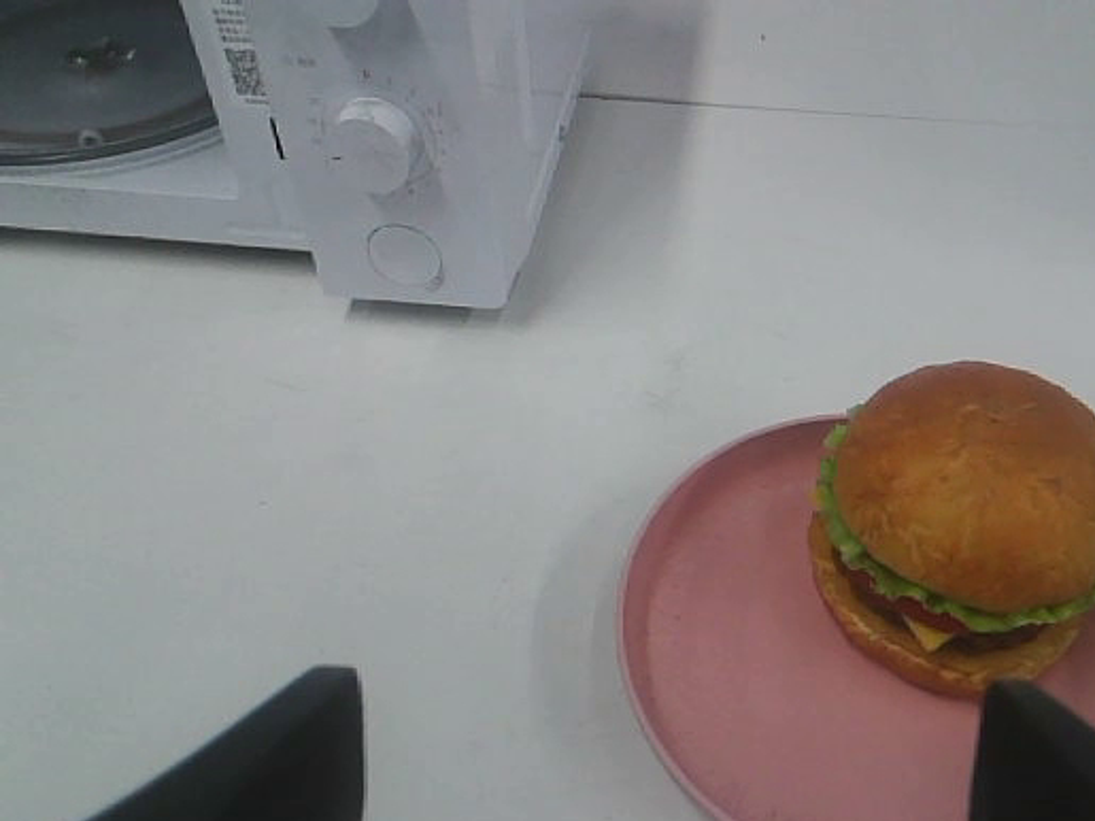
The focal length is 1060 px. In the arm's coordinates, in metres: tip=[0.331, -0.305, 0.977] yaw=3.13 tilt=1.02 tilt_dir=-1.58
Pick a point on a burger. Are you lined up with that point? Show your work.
Burger: pixel (972, 526)
Where the gripper would land if it went straight down: below the image
Offset right in the image ≈ 0.093 m
Offset up in the image ≈ 0.137 m
Image right, in the arm's axes = (cos(yaw), sin(yaw)) = (cos(3.13), sin(3.13)) = (-1.000, 0.012)
Image up, in the arm's axes = (-sin(yaw), cos(yaw)) = (-0.012, -1.000)
Move = offset right * image right + offset up * image up = 0.093 * (-1.000, 0.012) + 0.137 * (-0.012, -1.000) = (-0.095, -0.136) m
New position = tip + move = (0.331, -0.305) + (-0.095, -0.136) = (0.236, -0.441) m
Distance to move = sqrt((-0.095)^2 + (-0.136)^2) = 0.166 m
Lined up (within 0.02 m)? 0.166 >= 0.02, so no
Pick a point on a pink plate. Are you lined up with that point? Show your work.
Pink plate: pixel (745, 705)
Where the gripper would land if it went straight down: below the image
Offset right in the image ≈ 0.027 m
Offset up in the image ≈ 0.118 m
Image right, in the arm's axes = (cos(yaw), sin(yaw)) = (cos(3.13), sin(3.13)) = (-1.000, 0.012)
Image up, in the arm's axes = (-sin(yaw), cos(yaw)) = (-0.012, -1.000)
Move = offset right * image right + offset up * image up = 0.027 * (-1.000, 0.012) + 0.118 * (-0.012, -1.000) = (-0.028, -0.118) m
New position = tip + move = (0.331, -0.305) + (-0.028, -0.118) = (0.303, -0.423) m
Distance to move = sqrt((-0.028)^2 + (-0.118)^2) = 0.121 m
Lined up (within 0.02 m)? 0.121 >= 0.02, so no
